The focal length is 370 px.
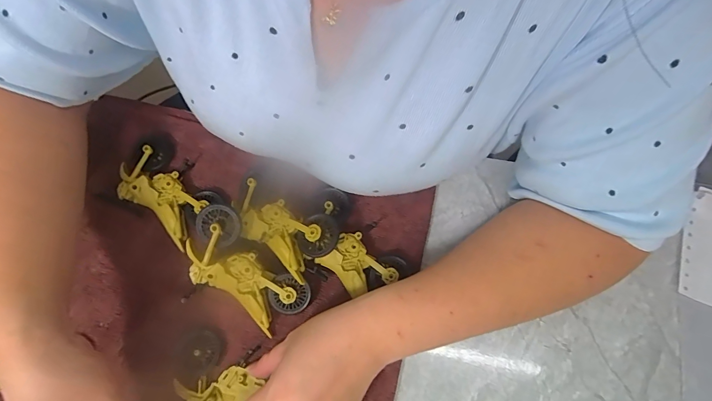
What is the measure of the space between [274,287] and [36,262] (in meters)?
0.165

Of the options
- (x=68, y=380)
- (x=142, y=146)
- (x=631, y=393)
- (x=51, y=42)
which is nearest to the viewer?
(x=68, y=380)

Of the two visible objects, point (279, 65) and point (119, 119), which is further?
point (119, 119)

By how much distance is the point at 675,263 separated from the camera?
336mm

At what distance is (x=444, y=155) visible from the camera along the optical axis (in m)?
0.281

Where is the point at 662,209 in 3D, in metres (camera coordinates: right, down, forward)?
(0.210, 0.006, 0.251)

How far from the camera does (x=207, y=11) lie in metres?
0.237

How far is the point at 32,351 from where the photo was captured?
23.0cm

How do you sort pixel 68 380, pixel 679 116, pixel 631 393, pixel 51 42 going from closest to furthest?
pixel 679 116 → pixel 68 380 → pixel 51 42 → pixel 631 393

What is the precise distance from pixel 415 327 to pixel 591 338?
0.567 feet

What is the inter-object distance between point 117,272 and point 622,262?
422 mm

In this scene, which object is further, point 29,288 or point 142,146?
point 142,146

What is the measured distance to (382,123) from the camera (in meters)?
0.260

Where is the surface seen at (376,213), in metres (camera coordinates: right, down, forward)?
(0.019, 0.013, 0.346)

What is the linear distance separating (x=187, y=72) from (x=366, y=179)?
165 millimetres

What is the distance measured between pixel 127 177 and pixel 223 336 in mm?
177

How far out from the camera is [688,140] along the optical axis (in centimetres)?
22.7

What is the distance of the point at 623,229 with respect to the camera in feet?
0.850

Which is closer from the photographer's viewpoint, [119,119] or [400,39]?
[400,39]

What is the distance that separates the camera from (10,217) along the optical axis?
0.248 m

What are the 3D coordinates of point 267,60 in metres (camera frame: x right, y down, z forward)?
(-0.060, -0.095, 0.250)

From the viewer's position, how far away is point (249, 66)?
257mm

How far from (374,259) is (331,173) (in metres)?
0.085
